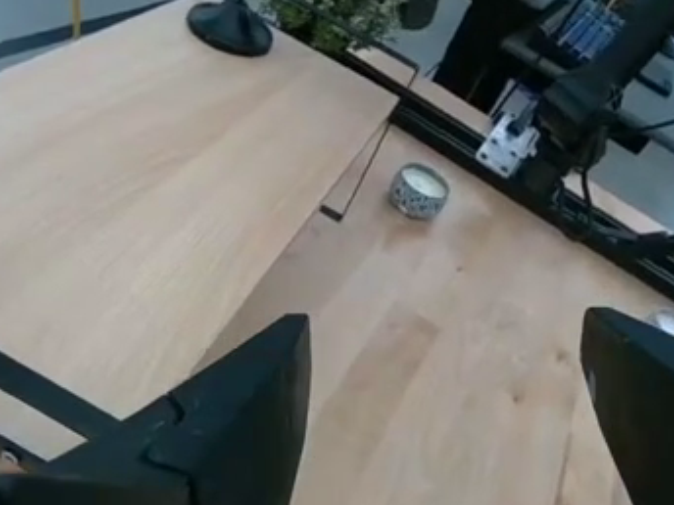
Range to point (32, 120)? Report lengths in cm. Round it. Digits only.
35
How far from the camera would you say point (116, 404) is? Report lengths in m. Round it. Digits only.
0.26
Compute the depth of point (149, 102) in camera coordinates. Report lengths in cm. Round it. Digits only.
40
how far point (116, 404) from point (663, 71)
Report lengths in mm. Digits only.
1280
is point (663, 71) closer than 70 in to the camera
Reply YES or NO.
YES
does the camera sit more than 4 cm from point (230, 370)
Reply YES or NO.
YES
